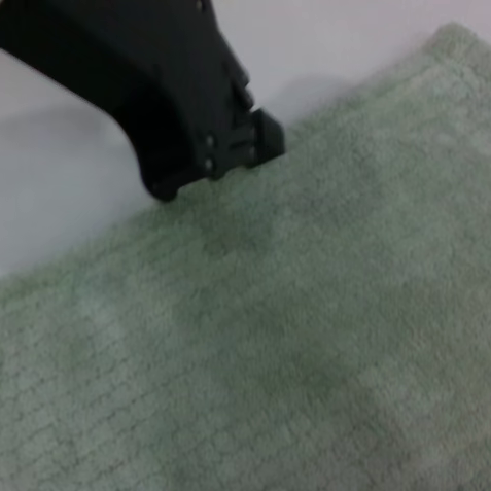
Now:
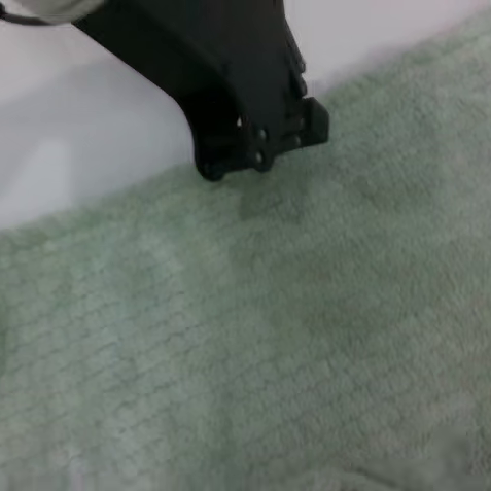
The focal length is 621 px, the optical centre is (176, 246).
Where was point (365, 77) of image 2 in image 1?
[301, 124]
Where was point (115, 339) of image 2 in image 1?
[53, 419]
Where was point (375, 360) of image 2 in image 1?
[338, 419]
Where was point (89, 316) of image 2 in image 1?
[22, 395]
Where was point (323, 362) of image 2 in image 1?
[283, 426]
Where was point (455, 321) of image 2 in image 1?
[418, 369]
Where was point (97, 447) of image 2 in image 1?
out of view
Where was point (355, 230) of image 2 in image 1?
[305, 279]
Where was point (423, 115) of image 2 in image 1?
[363, 158]
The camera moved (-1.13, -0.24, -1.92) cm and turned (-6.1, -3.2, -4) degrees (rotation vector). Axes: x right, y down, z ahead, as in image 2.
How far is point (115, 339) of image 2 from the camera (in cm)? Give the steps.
In image 1: (53, 419)
Lens distortion: small
Without the rotation = (53, 419) rotated by (6.1, 3.2, 4) degrees = (82, 341)
Disparity in x = 82 - 115 = -33 px
Pixels from centre = 82 - 176 = -94 px
Depth = (focal length * move right - pixels from centre * move ahead) / disparity = (621 * (-1.13) - (-94) * (-1.92)) / (-33) = (-701.73 - 180.48) / (-33) = -882.21 / (-33) = 26.7 cm
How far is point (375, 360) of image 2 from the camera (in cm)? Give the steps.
In image 1: (338, 419)
Lens distortion: small
Without the rotation = (338, 419) rotated by (6.1, 3.2, 4) degrees = (361, 364)
Disparity in x = 361 - 375 = -14 px
Pixels from centre = 361 - 176 = 185 px
Depth = (focal length * move right - pixels from centre * move ahead) / disparity = (621 * (-1.13) - 185 * (-1.92)) / (-14) = (-701.73 - (-355.2)) / (-14) = -346.53 / (-14) = 24.8 cm
